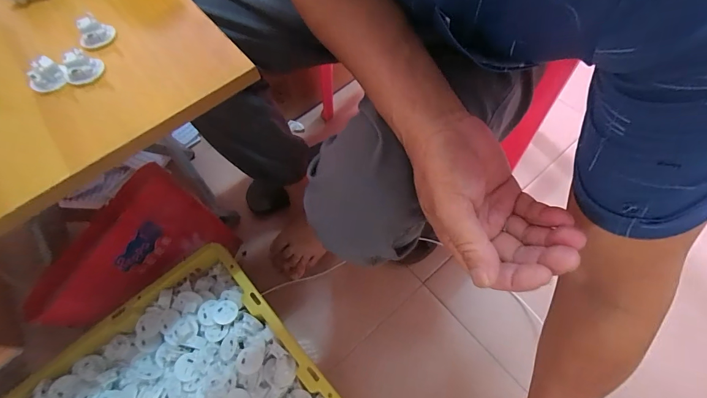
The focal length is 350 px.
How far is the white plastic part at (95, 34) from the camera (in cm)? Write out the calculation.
Endpoints: (78, 31), (116, 31)
Real span ≈ 3.5 cm
Apparent span = 116 − 78 = 38 px
Distance = focal length × real span / apparent span = 350 × 3.5 / 38 = 32.2 cm
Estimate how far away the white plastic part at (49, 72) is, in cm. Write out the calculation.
Endpoints: (26, 74), (64, 74)
Real span ≈ 3.2 cm
Apparent span = 64 − 26 = 38 px
Distance = focal length × real span / apparent span = 350 × 3.2 / 38 = 29.5 cm
